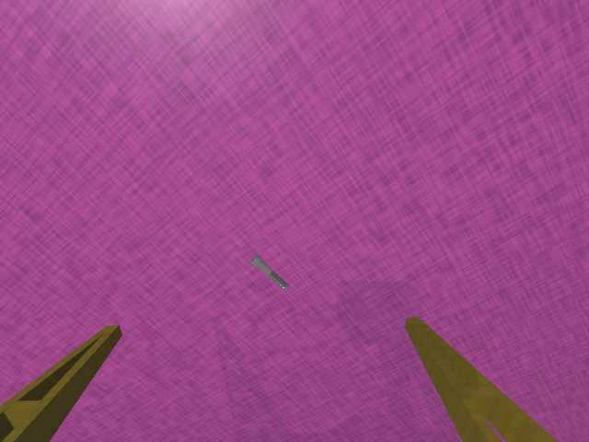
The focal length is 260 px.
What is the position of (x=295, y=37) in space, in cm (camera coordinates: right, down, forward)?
(0.1, -7.8, 11.1)

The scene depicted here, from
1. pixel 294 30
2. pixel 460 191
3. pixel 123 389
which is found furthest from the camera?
pixel 123 389

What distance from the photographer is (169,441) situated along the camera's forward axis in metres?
0.205

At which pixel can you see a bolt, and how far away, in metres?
(268, 272), 0.145 metres

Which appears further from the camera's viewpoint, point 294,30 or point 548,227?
point 548,227

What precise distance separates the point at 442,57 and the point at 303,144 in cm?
7.0

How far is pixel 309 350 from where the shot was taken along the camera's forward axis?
170 mm

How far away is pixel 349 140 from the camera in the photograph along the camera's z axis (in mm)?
125

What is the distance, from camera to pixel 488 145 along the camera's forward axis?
12.5cm

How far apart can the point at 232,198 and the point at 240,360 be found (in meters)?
0.112

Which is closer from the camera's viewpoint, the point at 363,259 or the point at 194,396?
the point at 363,259

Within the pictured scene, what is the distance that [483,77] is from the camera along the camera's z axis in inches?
4.52

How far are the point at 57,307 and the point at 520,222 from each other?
10.75 inches

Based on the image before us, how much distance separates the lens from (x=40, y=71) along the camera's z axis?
0.118 meters

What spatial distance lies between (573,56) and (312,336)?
188mm

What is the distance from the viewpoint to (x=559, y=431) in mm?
191

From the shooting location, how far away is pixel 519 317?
0.158 metres

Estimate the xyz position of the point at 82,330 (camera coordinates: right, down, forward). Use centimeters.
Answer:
(-13.7, 7.1, 16.9)
